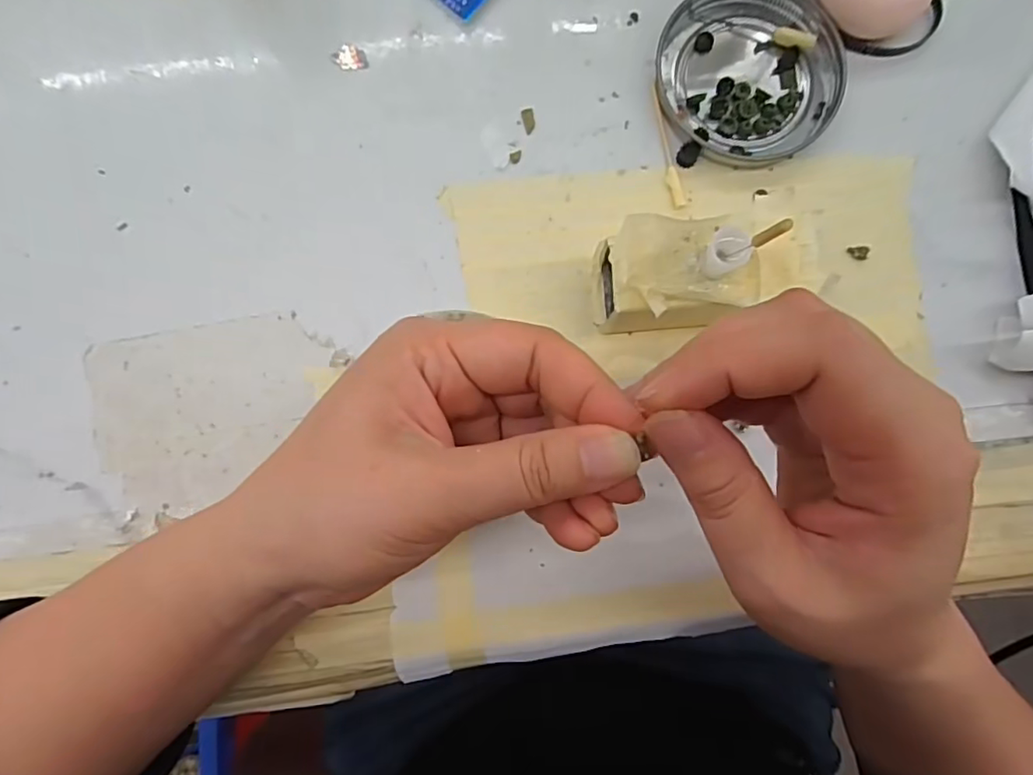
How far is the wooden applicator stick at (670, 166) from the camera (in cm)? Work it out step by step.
Opposite edges: (653, 93), (685, 208)
Actual size ≈ 5.2 cm
Size in pixels = sqrt((685 - 653)^2 + (208 - 93)^2) = 119 px
Focal length ≈ 580 px
Depth = focal length * actual size / size in pixels = 580 * 5.2 / 119 = 25.3 cm
